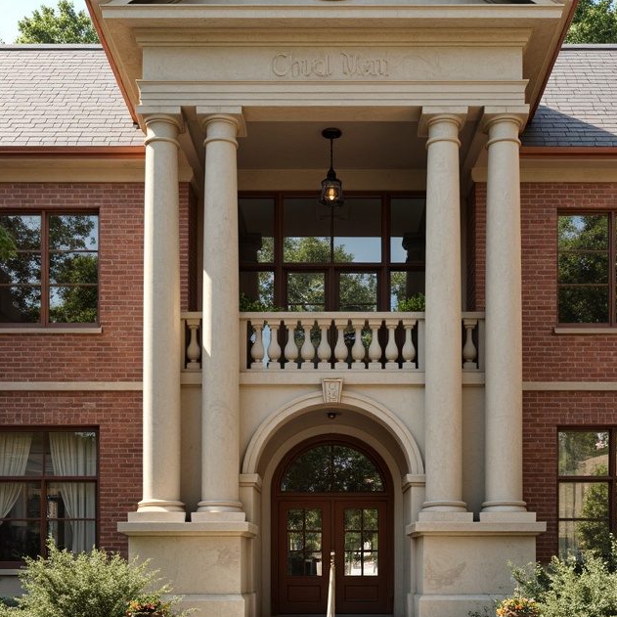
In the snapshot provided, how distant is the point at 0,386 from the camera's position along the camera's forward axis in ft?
60.2

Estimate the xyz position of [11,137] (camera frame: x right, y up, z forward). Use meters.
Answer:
(-4.96, 2.86, 19.12)

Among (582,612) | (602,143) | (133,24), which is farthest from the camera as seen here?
(602,143)

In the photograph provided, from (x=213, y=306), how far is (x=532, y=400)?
18.3 feet

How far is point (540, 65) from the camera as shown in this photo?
663 inches

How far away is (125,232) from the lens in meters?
18.7

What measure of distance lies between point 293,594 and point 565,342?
5.98 meters

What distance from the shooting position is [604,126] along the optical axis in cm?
1934

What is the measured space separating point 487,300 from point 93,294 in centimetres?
668

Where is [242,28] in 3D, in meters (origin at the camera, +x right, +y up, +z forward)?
(-0.93, 3.90, 15.92)

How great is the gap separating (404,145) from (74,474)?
24.4 ft

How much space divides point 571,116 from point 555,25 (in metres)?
4.11

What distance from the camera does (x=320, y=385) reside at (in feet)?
54.3

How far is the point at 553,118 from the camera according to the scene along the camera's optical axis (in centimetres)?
1958

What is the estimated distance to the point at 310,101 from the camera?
631 inches

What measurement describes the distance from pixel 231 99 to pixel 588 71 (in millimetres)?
9109

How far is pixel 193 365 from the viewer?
1655cm

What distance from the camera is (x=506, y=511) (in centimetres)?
1528

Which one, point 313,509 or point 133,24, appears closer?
point 133,24

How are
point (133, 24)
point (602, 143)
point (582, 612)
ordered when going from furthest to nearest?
point (602, 143) > point (133, 24) > point (582, 612)

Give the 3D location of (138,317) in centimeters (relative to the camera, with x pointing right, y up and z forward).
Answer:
(-273, -14, 1845)

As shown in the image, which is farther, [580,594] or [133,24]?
[133,24]
